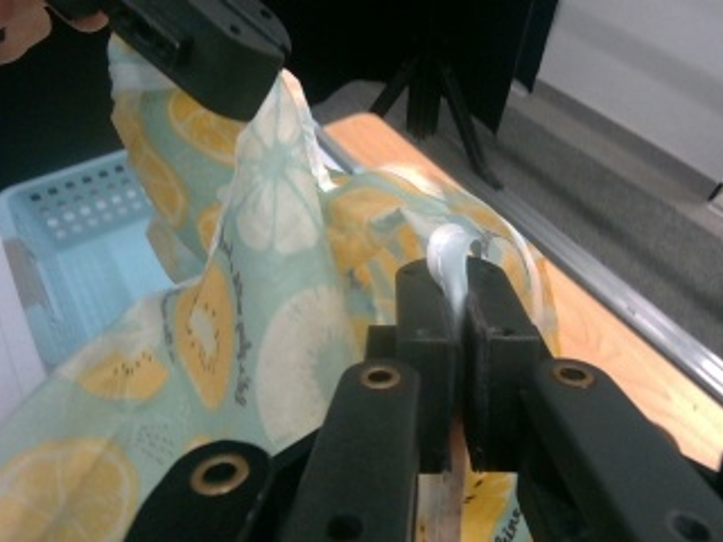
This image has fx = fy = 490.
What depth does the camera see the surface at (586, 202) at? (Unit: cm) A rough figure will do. 148
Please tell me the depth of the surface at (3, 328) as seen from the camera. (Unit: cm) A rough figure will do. 47
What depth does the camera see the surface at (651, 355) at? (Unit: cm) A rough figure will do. 45
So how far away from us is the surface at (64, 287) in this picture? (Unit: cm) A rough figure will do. 48
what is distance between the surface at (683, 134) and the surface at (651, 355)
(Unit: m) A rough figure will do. 1.33
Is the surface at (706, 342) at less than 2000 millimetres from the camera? Yes
